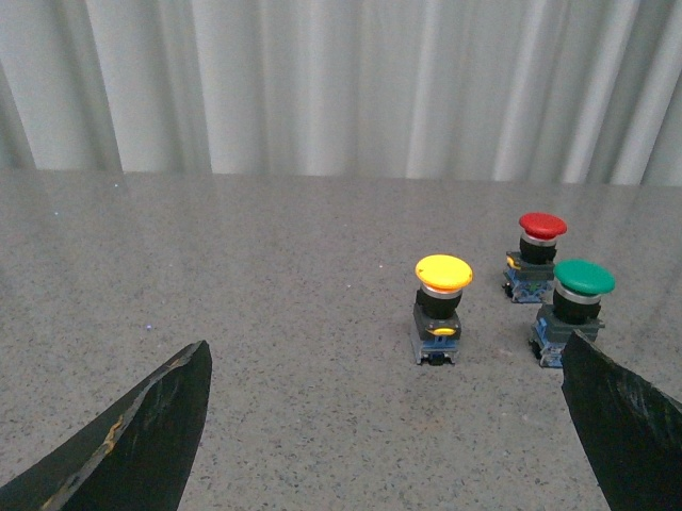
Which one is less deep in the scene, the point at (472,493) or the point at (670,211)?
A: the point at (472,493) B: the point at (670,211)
A
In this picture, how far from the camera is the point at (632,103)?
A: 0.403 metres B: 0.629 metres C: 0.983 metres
B
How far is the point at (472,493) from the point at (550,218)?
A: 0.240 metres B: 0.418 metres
A
